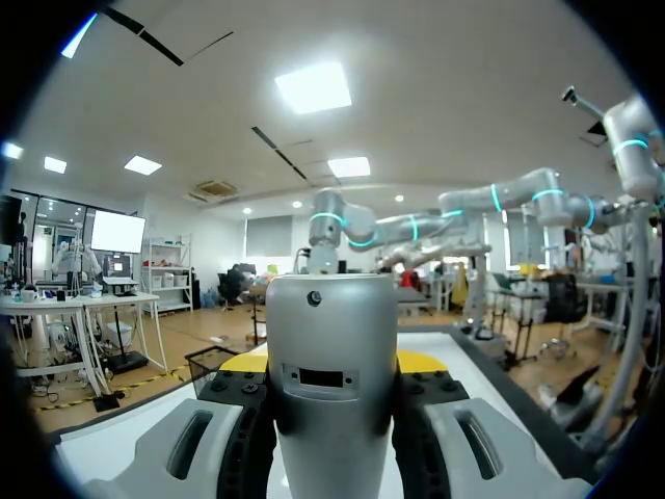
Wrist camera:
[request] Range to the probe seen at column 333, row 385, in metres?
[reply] 0.07
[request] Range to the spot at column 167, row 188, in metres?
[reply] 3.36
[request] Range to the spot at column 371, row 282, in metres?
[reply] 0.08
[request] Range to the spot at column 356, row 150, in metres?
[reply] 2.86
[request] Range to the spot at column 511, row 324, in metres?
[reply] 2.58
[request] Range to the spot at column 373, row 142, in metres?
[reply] 2.65
